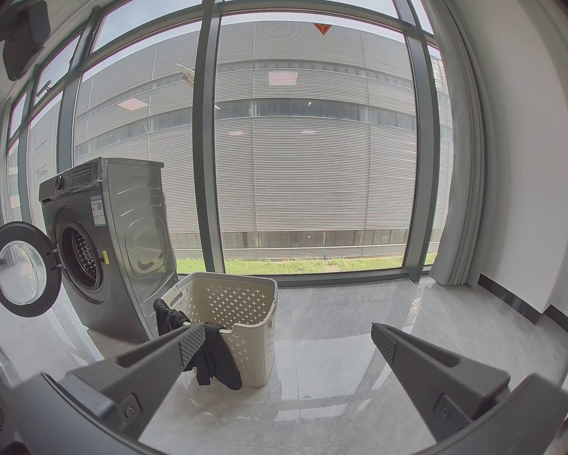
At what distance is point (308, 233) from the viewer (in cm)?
120.5

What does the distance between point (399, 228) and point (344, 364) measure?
3.464 feet

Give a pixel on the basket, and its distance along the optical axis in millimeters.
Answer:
(232, 308), 709 millimeters

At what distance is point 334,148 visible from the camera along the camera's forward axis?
41.57 inches

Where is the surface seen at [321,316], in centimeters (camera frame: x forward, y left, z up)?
(91.0, -20.8, -49.2)

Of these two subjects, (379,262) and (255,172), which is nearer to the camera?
(255,172)

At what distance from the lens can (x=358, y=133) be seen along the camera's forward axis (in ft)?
3.395

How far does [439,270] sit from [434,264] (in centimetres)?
6.1

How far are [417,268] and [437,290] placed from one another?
0.234m

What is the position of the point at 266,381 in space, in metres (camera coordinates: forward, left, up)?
(0.530, 0.064, -0.573)

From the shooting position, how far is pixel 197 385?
49.4cm

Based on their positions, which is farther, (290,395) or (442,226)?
(442,226)

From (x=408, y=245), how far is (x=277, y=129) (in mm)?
1285

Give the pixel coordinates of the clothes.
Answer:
[211,354]

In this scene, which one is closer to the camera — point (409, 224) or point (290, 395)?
point (290, 395)

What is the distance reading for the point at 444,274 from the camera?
3.410 ft

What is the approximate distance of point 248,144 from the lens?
1029 mm

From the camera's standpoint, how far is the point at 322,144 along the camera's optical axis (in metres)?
1.046

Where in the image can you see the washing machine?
(108, 240)

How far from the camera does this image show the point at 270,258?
1.240 metres
